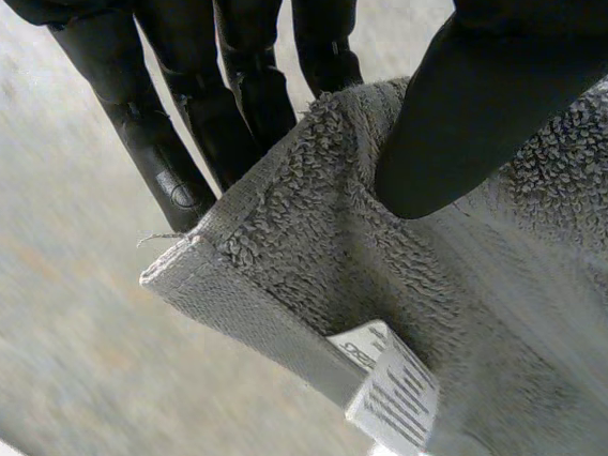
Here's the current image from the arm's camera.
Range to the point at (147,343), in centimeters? Around 62.2 cm
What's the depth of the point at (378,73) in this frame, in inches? Around 27.5 in
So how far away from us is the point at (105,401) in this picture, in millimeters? Around 609 mm
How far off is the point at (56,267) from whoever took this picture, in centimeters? Around 61.1 cm
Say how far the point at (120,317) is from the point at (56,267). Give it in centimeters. Around 11.7 cm
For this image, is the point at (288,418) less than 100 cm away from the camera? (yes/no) Yes
